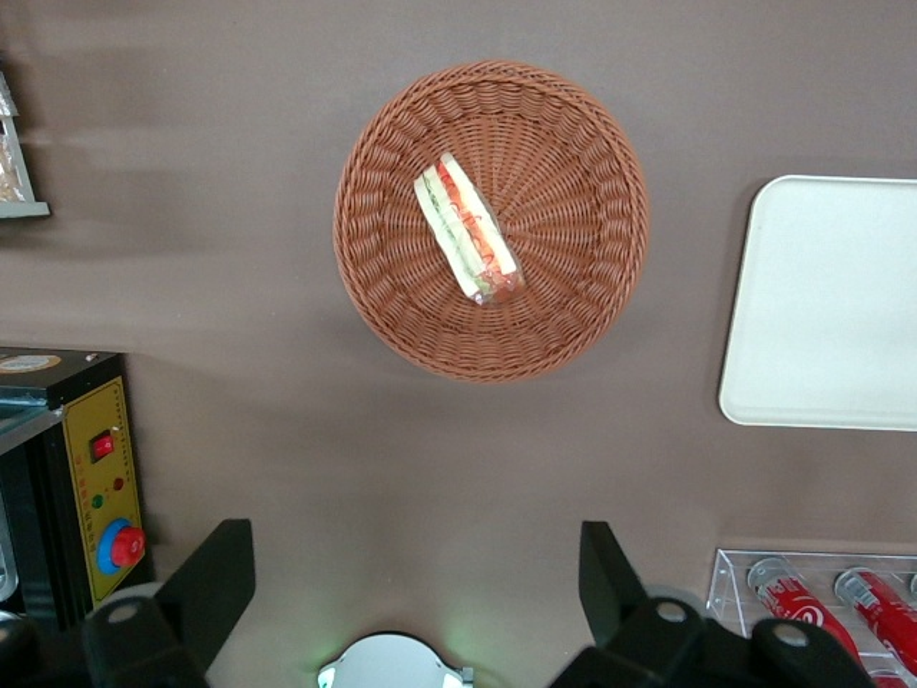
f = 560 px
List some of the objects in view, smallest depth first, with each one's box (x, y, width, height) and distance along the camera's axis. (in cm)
1. wrapped sandwich: [414, 153, 110, 152], 48.5 cm
2. black yellow machine: [0, 348, 153, 284], 54.1 cm
3. round wicker basket: [334, 62, 315, 321], 54.2 cm
4. white rectangular tray: [719, 176, 198, 254], 59.2 cm
5. red soda can: [834, 568, 83, 106], 61.1 cm
6. red soda can: [748, 558, 112, 103], 64.8 cm
7. clear plastic bin: [706, 549, 211, 139], 68.9 cm

